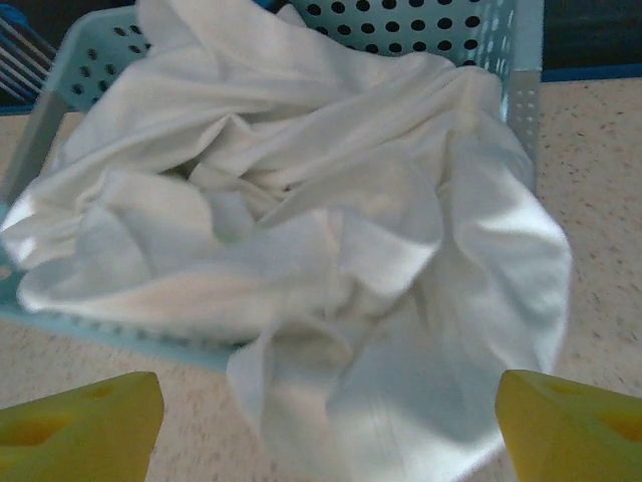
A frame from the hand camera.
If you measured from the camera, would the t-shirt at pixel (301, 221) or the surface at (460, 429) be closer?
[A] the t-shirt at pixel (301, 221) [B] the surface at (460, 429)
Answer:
B
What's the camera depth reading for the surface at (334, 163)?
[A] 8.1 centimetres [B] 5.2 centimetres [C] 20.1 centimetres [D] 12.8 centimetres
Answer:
C
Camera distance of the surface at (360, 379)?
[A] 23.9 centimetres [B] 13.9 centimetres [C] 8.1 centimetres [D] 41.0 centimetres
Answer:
B
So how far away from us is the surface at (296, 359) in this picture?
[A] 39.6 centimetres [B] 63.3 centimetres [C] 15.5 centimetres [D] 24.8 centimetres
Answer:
C
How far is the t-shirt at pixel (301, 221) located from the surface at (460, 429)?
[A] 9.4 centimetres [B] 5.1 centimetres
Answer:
A
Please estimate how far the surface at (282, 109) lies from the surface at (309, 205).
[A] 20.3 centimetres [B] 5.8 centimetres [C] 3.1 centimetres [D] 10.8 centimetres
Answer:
B
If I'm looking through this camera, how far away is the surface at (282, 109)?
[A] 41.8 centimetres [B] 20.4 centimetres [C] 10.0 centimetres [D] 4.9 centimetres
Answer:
B
